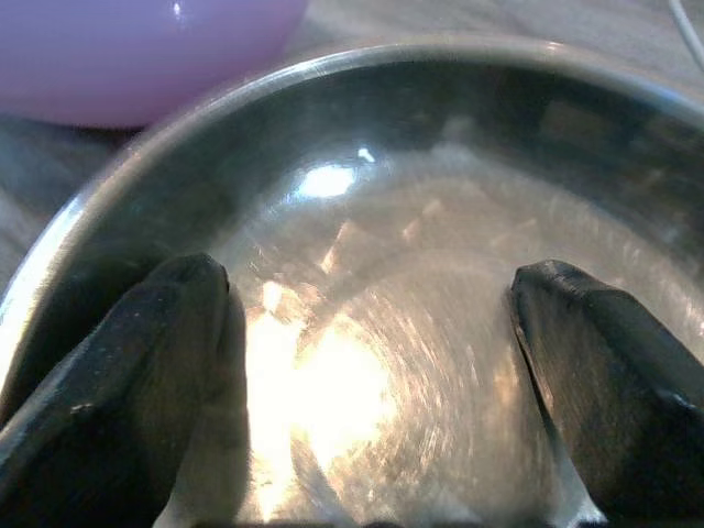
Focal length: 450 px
Determine the distance from the spot at (24,284) to the spot at (270,261).
A: 5.1 cm
B: 8.9 cm
-> A
How far does the spot at (180,338) lie from the point of view of this shot?
A: 2.1 cm
B: 7.1 cm
C: 1.1 cm
D: 3.8 cm
-> B
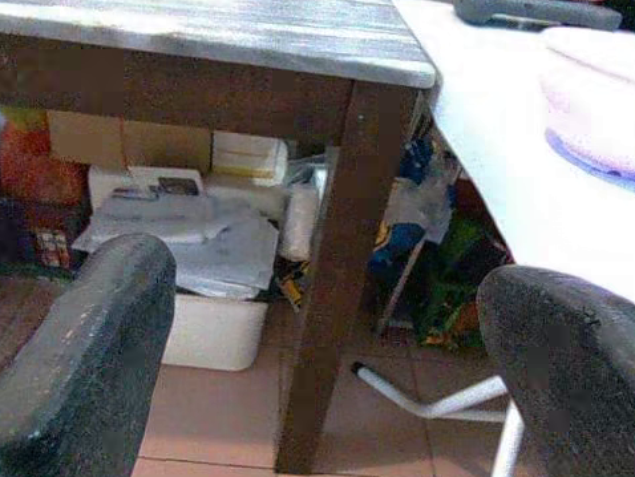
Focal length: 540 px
Determine the distance from the spot at (340,318) to the spot at (420,29).
A: 21.2 cm
B: 35.6 cm
-> B
How far does the spot at (420,29) lie from the point of view of this shot?
A: 108.5 cm
B: 60.8 cm
-> B
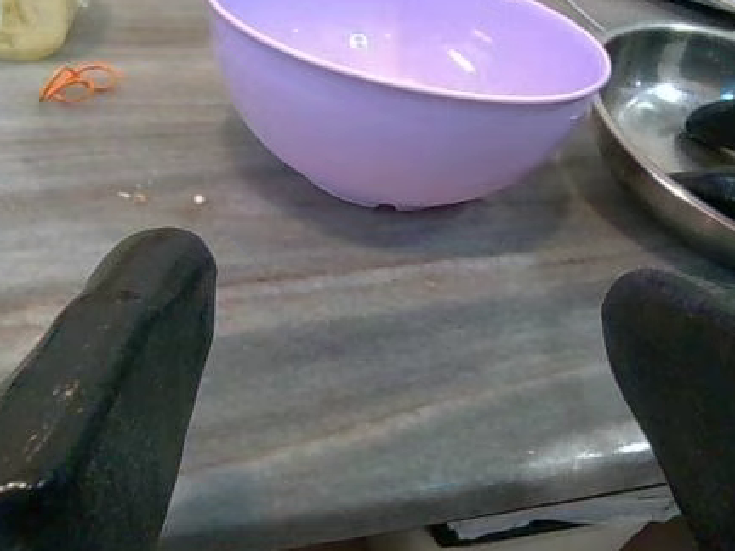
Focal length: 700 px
Determine the distance from the spot at (296,383) to the spot at (674,250).
A: 16.3 cm
B: 9.7 cm
-> A
How far does the spot at (633,116) lie from the point of view of this shot?
A: 17.8 cm
B: 32.7 cm
C: 110.3 cm
D: 60.1 cm
-> B
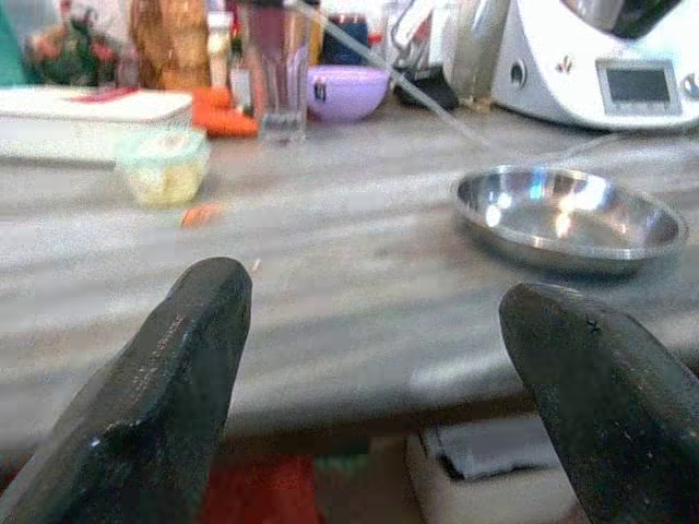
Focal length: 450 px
Determine the distance from the spot at (31,132) to the spot at (371,397).
A: 162.7 cm
B: 24.1 cm
C: 86.1 cm
D: 45.6 cm
-> D
How far does the spot at (371,397) lie from the point of view of this shot?
A: 21.1 cm
B: 12.8 cm
-> A
